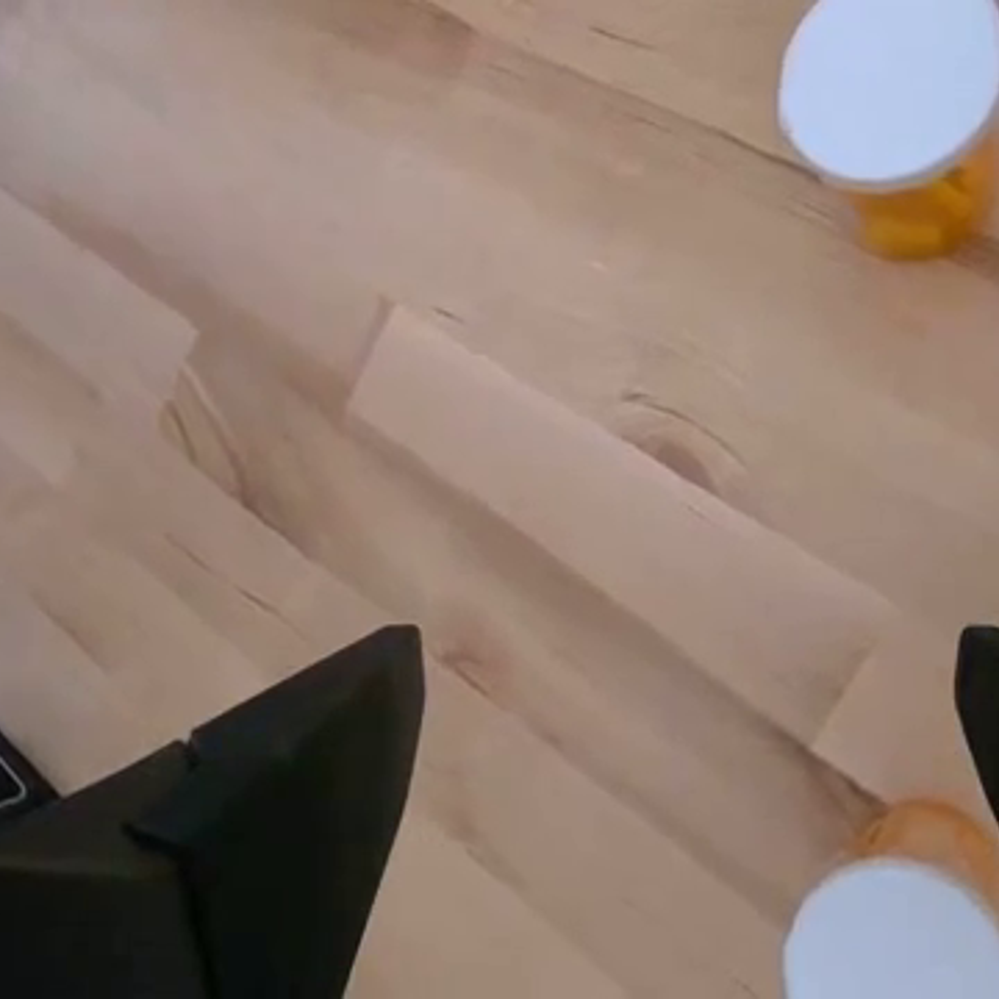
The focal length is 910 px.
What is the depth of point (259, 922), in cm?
6.8
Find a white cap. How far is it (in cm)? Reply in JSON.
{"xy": [894, 59], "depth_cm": 18.0}
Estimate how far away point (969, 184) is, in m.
0.213
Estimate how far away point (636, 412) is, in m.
0.270
